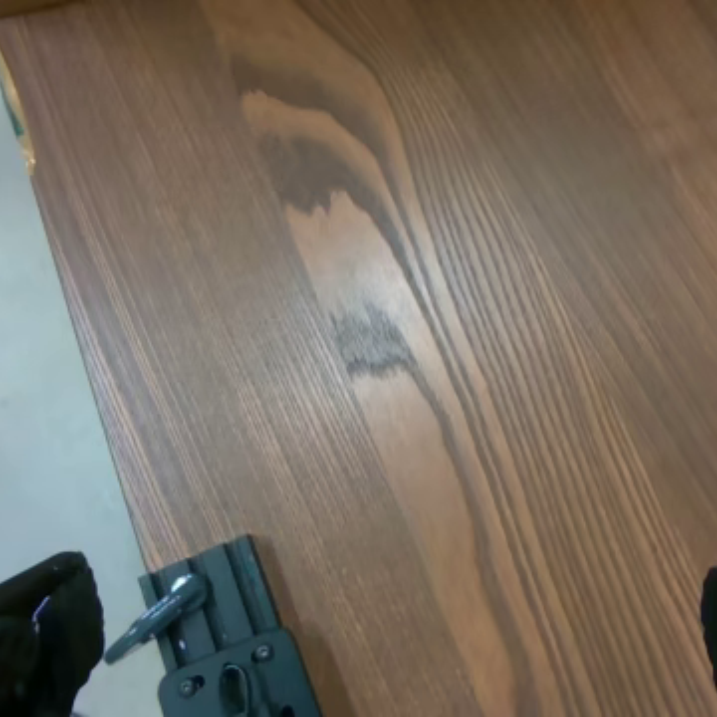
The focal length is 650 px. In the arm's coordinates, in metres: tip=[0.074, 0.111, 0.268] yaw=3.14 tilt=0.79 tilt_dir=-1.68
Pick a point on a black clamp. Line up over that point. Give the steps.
Black clamp: at (232, 654)
Spot straight below the gripper: (354, 579)
Gap right in the image ≈ -0.061 m
Gap up in the image ≈ -0.036 m
Image right, in the arm's axes = (cos(yaw), sin(yaw)) = (cos(3.14), sin(3.14)) = (-1.000, 0.002)
Image up, in the arm's axes = (-sin(yaw), cos(yaw)) = (-0.002, -1.000)
Move = gap right × image right + gap up × image up = -0.061 × (-1.000, 0.002) + (-0.036) × (-0.002, -1.000) = (0.061, 0.036) m
New position = tip + move = (0.074, 0.111) + (0.061, 0.036) = (0.135, 0.147) m
Distance to move = √(0.061² + 0.036²) = 0.071 m
Already lined up (within 0.02 m)? 0.071 ≥ 0.02, so no
